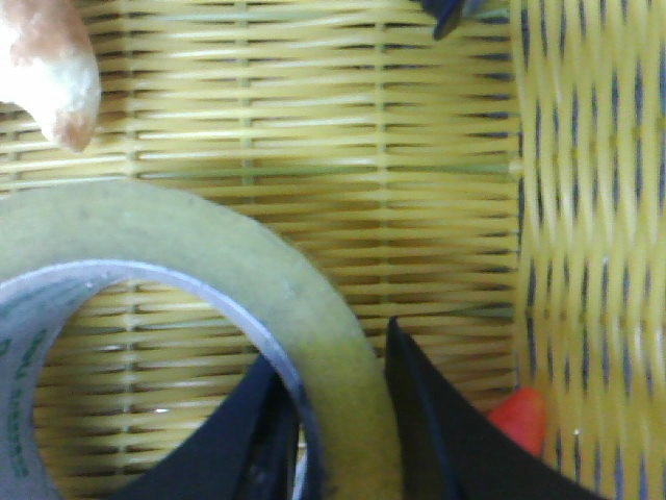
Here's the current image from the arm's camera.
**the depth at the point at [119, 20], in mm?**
145 millimetres.

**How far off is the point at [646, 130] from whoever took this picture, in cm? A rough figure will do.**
11 centimetres.

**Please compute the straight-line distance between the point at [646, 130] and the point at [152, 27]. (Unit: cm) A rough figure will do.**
13 centimetres.

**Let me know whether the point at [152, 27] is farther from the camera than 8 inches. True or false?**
False.

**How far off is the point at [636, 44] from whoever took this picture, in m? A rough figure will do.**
0.11 metres.

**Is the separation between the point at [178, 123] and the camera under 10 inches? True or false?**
True.

